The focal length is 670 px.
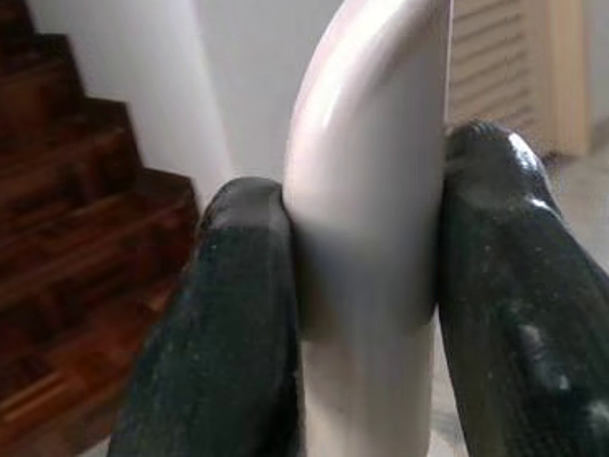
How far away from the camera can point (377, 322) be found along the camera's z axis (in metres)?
0.088

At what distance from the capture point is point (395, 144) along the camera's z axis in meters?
0.075

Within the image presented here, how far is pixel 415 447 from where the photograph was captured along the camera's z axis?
0.109 meters

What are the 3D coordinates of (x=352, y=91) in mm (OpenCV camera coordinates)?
(5, -15, 73)

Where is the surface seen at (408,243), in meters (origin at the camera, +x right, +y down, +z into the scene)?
(0.013, 0.002, 0.082)

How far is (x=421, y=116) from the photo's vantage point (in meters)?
0.075

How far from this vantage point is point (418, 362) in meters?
0.097

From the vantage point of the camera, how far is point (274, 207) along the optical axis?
0.276 ft

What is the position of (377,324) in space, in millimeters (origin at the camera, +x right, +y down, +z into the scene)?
(10, 13, 88)

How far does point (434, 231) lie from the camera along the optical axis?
0.278ft

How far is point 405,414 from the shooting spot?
0.102m

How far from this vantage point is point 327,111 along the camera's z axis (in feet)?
0.247
